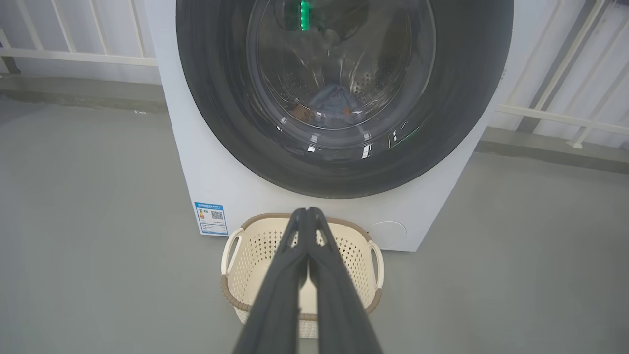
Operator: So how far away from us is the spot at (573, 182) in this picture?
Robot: Around 1067 millimetres
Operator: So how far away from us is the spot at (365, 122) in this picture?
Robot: Around 449 millimetres
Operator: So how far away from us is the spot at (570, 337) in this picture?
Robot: Around 474 millimetres
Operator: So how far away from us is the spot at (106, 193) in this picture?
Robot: Around 663 millimetres
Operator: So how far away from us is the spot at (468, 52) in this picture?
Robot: Around 325 millimetres
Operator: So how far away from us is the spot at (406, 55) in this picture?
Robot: Around 376 millimetres
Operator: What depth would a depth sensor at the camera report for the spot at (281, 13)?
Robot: Around 352 millimetres
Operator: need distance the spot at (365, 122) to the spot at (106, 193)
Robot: Around 735 millimetres
